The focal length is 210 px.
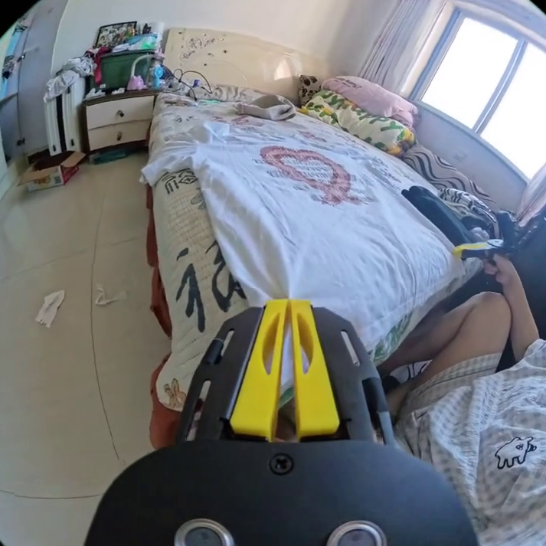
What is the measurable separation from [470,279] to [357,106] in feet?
5.90

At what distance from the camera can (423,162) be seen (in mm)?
1433

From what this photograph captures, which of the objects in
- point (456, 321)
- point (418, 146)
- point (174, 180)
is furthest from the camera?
point (418, 146)

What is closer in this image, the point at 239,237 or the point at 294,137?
the point at 239,237

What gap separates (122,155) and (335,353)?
7.184 ft

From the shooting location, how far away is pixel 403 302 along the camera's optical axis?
349 millimetres

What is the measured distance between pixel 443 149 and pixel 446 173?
464 mm

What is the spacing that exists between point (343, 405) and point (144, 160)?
2.05 m

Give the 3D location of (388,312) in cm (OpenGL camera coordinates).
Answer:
(19.3, -6.2, -32.2)

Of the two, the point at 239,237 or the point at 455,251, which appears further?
the point at 455,251

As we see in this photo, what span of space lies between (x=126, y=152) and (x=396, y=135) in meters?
2.25

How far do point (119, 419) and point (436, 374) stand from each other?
988 mm

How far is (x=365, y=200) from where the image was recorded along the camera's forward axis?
1.751 ft

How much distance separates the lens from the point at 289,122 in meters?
1.07

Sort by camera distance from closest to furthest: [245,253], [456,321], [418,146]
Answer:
1. [245,253]
2. [456,321]
3. [418,146]

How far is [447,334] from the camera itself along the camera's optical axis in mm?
541

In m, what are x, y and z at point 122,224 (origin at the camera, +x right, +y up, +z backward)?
(-0.817, 0.277, -0.999)

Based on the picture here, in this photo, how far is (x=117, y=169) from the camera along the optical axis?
1.35 meters

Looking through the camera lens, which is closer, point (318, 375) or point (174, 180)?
point (318, 375)

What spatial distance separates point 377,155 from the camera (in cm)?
115.5

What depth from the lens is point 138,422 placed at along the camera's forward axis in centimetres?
49.1

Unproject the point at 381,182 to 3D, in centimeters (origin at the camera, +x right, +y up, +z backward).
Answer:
(41.2, 35.9, -73.1)

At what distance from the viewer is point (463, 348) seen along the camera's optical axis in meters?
0.43
